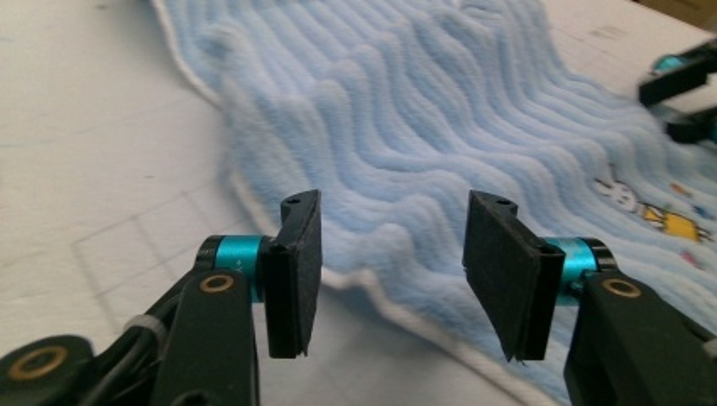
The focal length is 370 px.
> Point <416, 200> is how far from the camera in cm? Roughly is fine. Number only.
15
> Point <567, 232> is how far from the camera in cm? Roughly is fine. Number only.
16
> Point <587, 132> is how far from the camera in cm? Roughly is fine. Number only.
21
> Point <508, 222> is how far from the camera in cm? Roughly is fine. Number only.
8
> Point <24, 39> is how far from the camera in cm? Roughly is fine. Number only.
19
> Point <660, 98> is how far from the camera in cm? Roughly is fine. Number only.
25
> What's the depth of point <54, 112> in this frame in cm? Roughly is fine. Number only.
16
